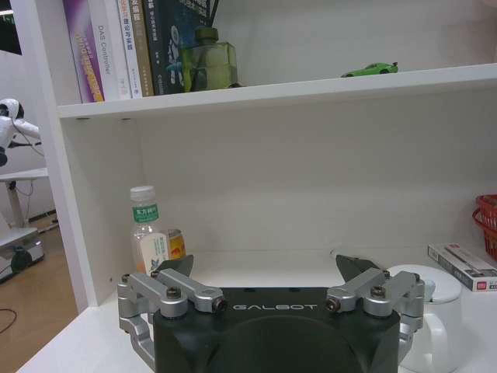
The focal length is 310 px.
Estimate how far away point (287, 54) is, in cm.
62.4
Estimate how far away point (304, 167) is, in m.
0.666
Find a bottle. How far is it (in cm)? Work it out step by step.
Pixel: (210, 62)
Opposite edges: (182, 60), (235, 55)
Apparent size = sqrt((235 - 182)^2 + (60 - 55)^2) = 53 px
True size ≈ 9.5 cm
Depth = focal length * true size / apparent size = 310 * 9.5 / 53 = 55.6 cm
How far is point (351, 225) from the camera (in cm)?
68.0
